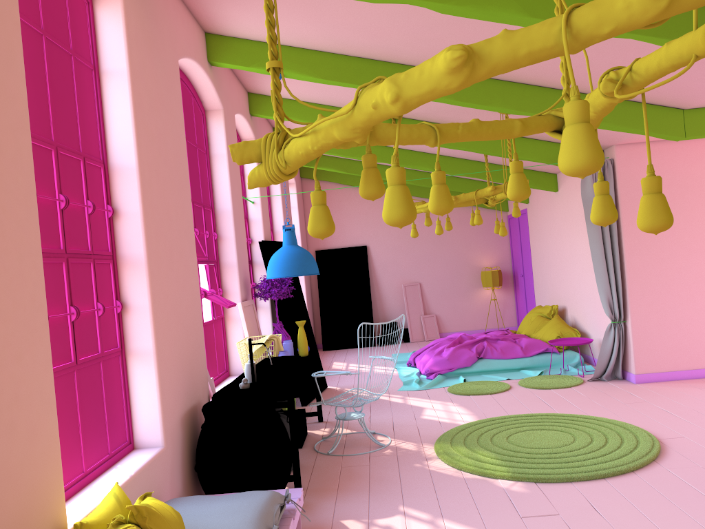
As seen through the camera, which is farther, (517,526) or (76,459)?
(517,526)

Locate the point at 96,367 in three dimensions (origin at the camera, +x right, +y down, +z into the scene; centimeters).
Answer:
(-147, 55, 349)

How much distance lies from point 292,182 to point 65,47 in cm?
914

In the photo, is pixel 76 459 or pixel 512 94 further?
pixel 512 94

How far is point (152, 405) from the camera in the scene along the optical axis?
3.86 metres

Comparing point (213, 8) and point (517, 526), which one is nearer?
point (517, 526)

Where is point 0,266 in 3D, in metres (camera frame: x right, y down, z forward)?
(-1.34, -0.02, 2.32)

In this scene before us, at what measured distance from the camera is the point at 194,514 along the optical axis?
3.22 m

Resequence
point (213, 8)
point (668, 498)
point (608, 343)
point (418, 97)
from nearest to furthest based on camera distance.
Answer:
point (418, 97) < point (668, 498) < point (213, 8) < point (608, 343)

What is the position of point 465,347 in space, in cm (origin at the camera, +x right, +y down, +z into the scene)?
(170, 114, 916)

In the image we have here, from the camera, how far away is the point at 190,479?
14.0 feet

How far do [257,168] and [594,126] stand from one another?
1.28 m

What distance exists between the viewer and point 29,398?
243 cm

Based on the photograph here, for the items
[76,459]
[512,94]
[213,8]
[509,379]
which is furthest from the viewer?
[509,379]

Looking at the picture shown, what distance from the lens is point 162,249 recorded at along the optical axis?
4.14 m

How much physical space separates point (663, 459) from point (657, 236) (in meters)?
3.49

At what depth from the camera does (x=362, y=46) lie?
557 centimetres

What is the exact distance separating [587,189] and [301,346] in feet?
13.3

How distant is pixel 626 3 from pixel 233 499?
3.07 metres

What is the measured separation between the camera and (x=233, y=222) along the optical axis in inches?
254

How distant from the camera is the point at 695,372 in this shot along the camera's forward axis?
24.4 feet

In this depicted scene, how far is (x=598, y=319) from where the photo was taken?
8.54 m

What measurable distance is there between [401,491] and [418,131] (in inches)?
125
